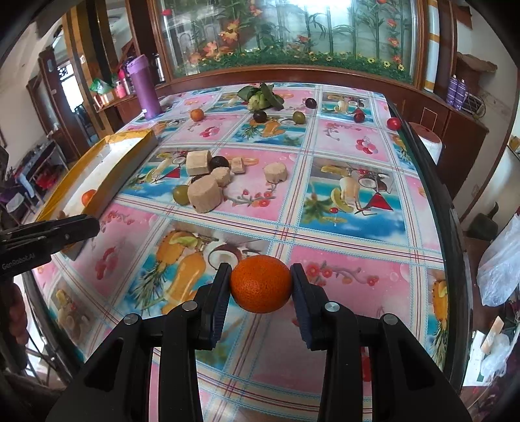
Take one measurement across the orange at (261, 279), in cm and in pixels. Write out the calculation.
Actual size ≈ 3.3 cm
Edge pixels: (261, 254), (261, 313)
Size in the image = 313 - 254 = 59 px
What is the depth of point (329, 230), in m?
0.19
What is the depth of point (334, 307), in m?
0.07
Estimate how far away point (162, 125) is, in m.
0.44
